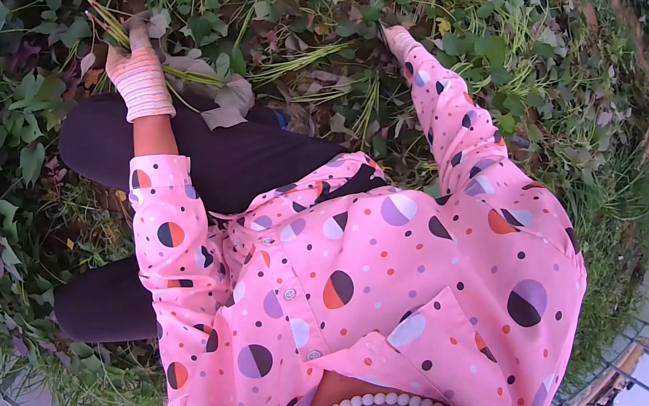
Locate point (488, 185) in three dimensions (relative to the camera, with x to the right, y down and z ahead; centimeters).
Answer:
(15.3, -1.4, 24.1)

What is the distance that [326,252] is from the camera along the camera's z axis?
0.26 meters

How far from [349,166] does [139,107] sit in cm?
29.2

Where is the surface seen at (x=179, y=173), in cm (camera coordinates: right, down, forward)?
(-16.7, -3.3, 30.9)

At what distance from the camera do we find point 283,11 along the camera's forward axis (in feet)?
1.42

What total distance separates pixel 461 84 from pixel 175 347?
547 millimetres

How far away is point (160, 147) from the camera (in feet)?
0.94

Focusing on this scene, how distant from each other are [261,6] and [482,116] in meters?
0.47

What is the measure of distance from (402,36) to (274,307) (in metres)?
0.50

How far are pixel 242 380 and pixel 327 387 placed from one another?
7.7cm

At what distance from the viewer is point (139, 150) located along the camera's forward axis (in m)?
0.28

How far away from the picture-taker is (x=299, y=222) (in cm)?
30.3

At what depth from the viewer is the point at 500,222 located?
0.20 m

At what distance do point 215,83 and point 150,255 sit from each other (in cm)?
28.6

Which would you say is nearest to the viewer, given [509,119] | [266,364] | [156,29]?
[266,364]

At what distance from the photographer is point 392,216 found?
25.1cm

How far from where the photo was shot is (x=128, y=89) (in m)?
0.25

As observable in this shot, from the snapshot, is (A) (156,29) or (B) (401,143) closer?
(A) (156,29)

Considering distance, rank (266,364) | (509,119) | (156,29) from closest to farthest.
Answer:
(266,364), (156,29), (509,119)

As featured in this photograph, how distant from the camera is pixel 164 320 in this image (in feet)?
0.92

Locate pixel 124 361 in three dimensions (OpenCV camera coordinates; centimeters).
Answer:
(-54.2, 47.0, 59.9)
